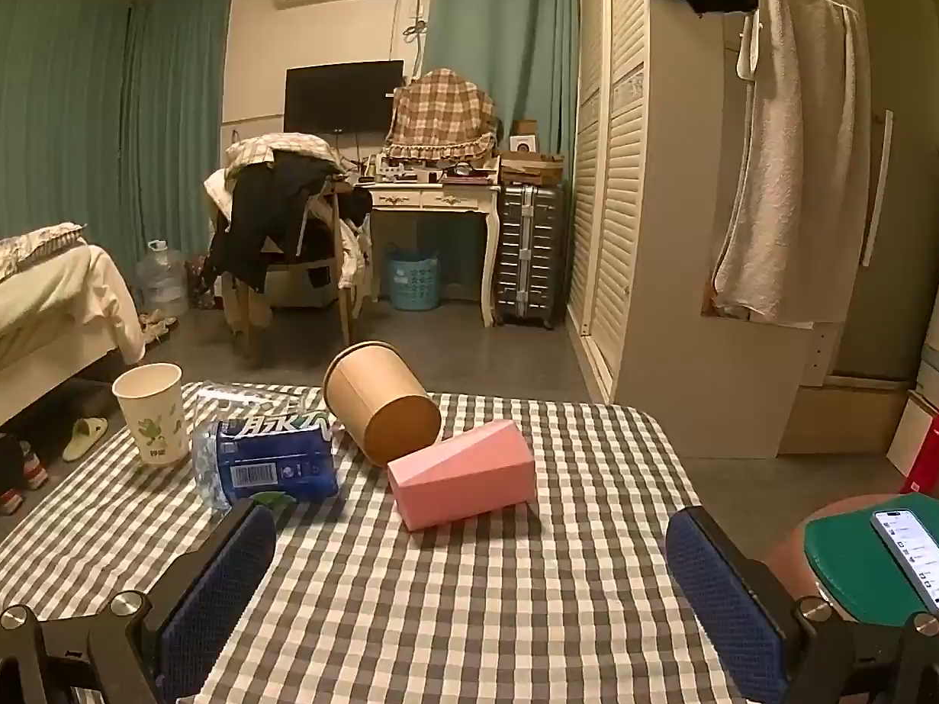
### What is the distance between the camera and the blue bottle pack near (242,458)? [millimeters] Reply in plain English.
The depth of the blue bottle pack near (242,458) is 305 mm.

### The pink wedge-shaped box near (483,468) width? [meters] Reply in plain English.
To fit around the pink wedge-shaped box near (483,468), the fingers should spread 0.057 m.

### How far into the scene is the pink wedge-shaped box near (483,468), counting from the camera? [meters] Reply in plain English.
Measured from the camera, the pink wedge-shaped box near (483,468) is 0.317 m away.

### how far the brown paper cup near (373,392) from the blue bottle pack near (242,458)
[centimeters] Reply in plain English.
The 3D distance between the brown paper cup near (373,392) and the blue bottle pack near (242,458) comes to 12.0 cm.

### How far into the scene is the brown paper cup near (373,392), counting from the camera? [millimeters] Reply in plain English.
Seen from the camera, the brown paper cup near (373,392) lies at a depth of 377 mm.

